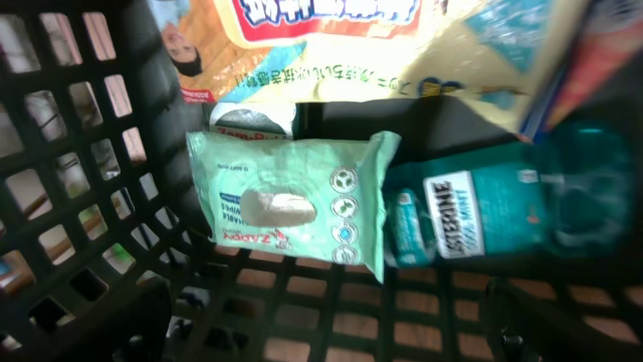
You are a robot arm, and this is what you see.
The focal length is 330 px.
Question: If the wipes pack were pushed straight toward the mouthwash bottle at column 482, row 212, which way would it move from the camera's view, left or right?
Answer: right

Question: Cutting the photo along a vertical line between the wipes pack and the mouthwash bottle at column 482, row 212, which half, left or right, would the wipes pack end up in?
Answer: left

